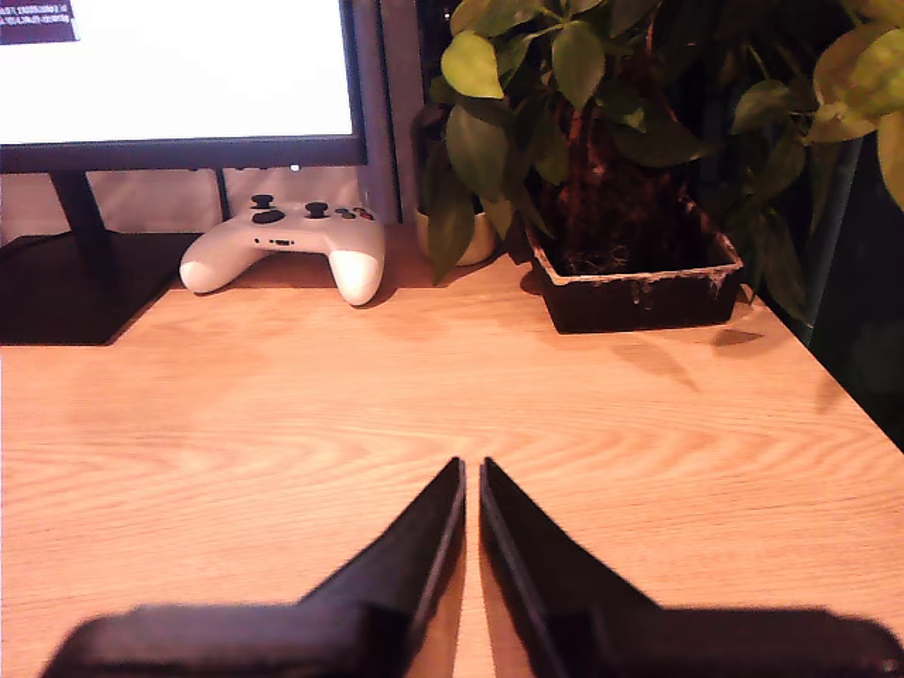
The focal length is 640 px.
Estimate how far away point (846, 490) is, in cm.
29.6
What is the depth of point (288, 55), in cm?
37.6
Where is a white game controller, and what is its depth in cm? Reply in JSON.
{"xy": [349, 236], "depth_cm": 48.4}
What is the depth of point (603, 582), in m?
0.084
